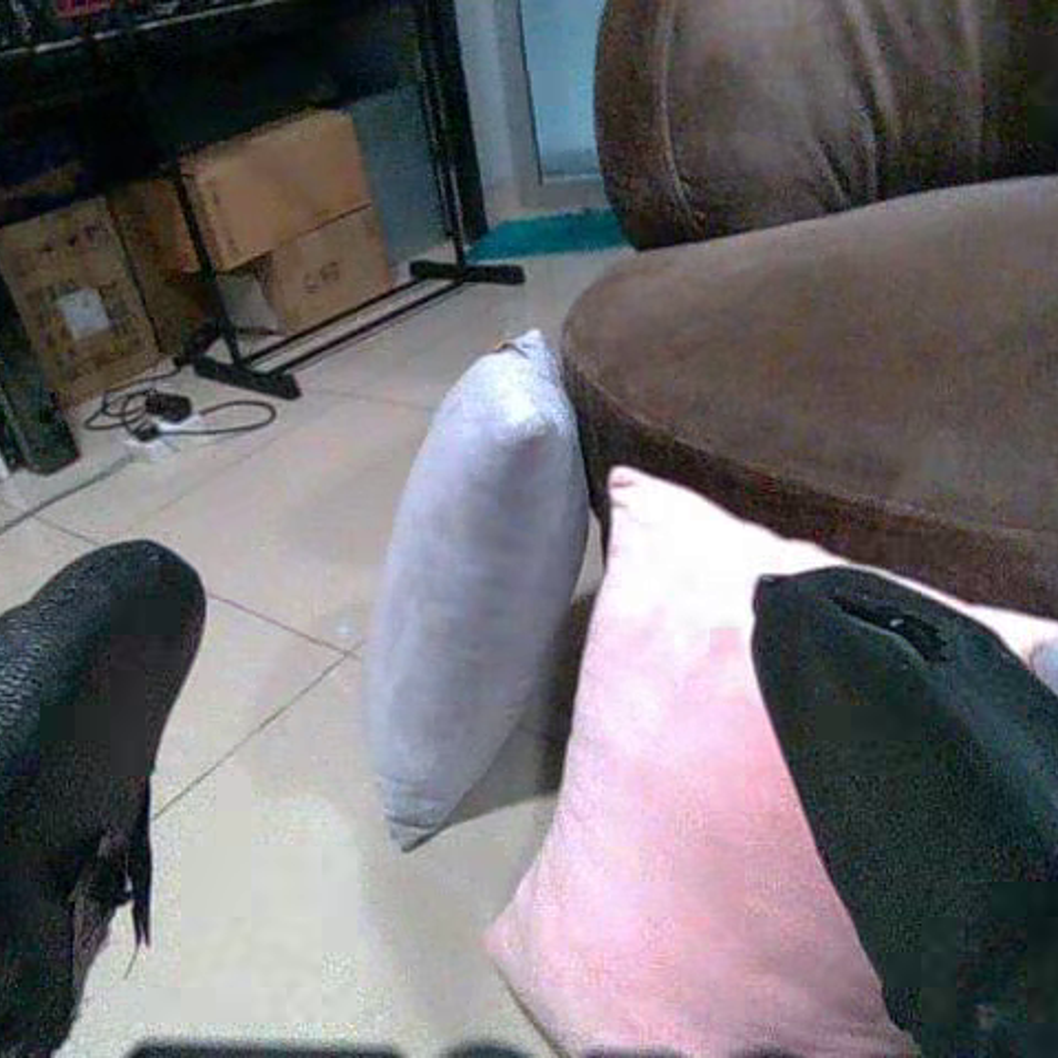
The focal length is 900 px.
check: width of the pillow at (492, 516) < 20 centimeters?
yes
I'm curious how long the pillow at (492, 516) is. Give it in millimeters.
Probably 469 millimeters.
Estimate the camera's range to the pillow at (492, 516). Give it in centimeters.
About 67 centimeters from the camera.
